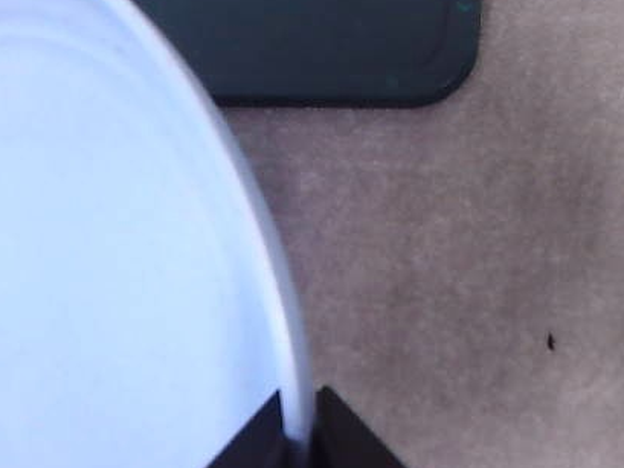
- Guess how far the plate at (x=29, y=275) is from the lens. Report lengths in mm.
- About 169 millimetres.
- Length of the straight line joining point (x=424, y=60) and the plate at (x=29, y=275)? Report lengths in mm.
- About 179 millimetres.
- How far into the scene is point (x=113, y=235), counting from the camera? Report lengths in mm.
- About 150 millimetres.
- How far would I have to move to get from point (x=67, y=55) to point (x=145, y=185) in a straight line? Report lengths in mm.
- About 32 millimetres.
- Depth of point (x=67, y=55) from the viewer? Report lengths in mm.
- About 145 millimetres.
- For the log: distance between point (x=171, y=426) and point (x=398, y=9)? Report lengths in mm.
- About 207 millimetres.
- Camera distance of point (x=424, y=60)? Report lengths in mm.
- About 280 millimetres.
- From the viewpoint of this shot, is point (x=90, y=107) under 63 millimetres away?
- No.
